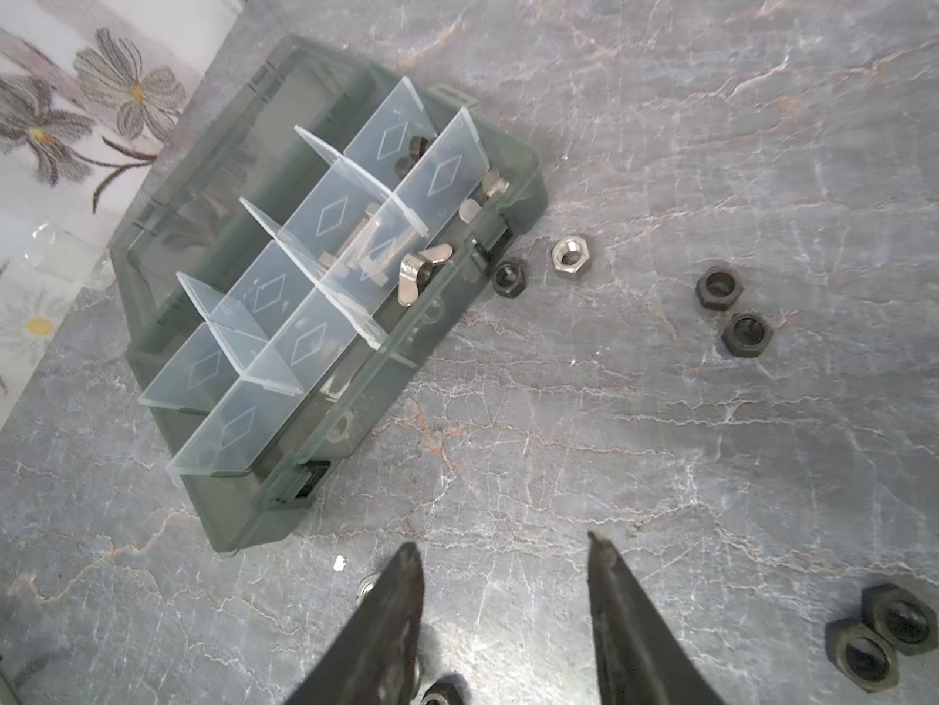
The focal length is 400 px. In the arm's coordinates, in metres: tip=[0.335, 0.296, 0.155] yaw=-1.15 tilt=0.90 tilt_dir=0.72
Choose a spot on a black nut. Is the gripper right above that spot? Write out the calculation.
Black nut: at (901, 618)
Where the gripper would land: (588, 530)
Error right in the image ~ 0.127 m
Error up in the image ~ -0.029 m
Image right, in the arm's axes = (cos(yaw), sin(yaw)) = (cos(-1.15), sin(-1.15)) = (0.408, -0.913)
Image up, in the arm's axes = (-sin(yaw), cos(yaw)) = (0.913, 0.408)
Move = error right * image right + error up * image up = 0.127 * (0.408, -0.913) + (-0.029) * (0.913, 0.408) = (0.025, -0.128) m
Goal = tip + move = (0.335, 0.296) + (0.025, -0.128) = (0.360, 0.168) m
Distance to move = sqrt(0.025**2 + (-0.128)**2) = 0.130 m
Lined up (within 0.02 m)? 0.130 >= 0.02, so no
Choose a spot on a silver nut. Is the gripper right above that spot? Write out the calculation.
Silver nut: at (572, 260)
Where the gripper would land: (588, 530)
Error right in the image ~ 0.004 m
Error up in the image ~ 0.156 m
Image right, in the arm's axes = (cos(yaw), sin(yaw)) = (cos(-1.15), sin(-1.15)) = (0.408, -0.913)
Image up, in the arm's axes = (-sin(yaw), cos(yaw)) = (0.913, 0.408)
Move = error right * image right + error up * image up = 0.004 * (0.408, -0.913) + 0.156 * (0.913, 0.408) = (0.144, 0.060) m
Goal = tip + move = (0.335, 0.296) + (0.144, 0.060) = (0.479, 0.356) m
Distance to move = sqrt(0.144**2 + 0.060**2) = 0.156 m
Lined up (within 0.02 m)? 0.156 >= 0.02, so no
